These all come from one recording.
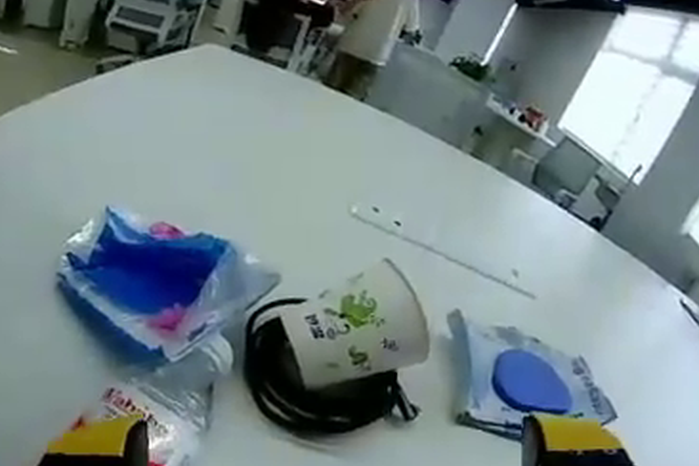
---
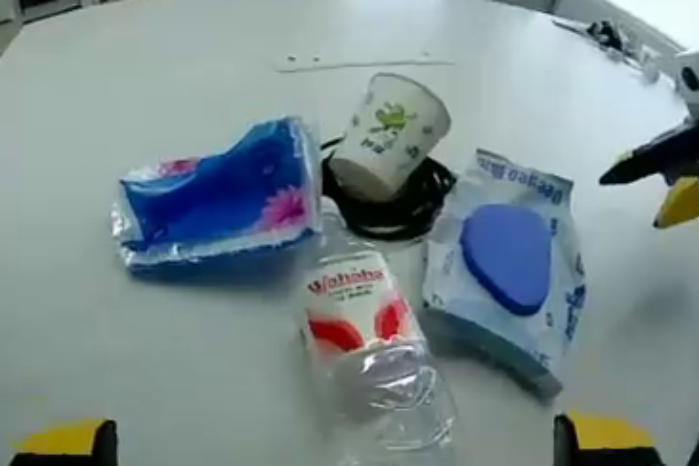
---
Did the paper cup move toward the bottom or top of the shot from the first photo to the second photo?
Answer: top
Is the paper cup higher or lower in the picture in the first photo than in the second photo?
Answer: lower
